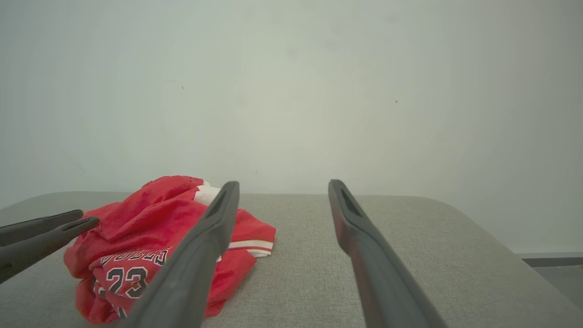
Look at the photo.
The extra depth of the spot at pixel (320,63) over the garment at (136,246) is 0.345 metres.
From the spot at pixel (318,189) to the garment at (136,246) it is 0.520 metres.
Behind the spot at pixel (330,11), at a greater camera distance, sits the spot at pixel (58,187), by 0.228 metres.
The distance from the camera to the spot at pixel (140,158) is 0.685 metres.
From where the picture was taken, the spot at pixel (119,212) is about 0.228 metres away.
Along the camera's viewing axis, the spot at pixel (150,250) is 0.211 metres out.
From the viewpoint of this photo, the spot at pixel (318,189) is 0.678 metres away.
